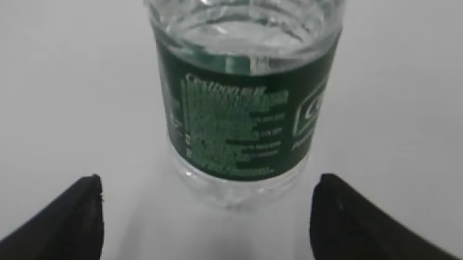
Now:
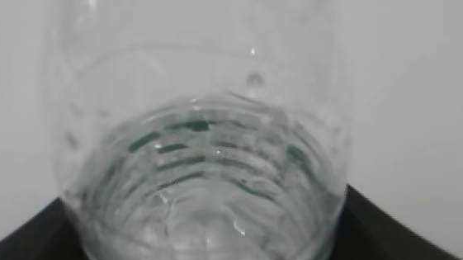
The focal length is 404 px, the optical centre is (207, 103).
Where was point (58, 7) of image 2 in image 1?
out of view
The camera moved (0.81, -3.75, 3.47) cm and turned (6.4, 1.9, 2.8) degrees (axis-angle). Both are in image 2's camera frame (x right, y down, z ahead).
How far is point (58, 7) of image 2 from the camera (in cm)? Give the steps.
In image 1: out of view, so can't triangulate
Depth ≈ 34.3 cm
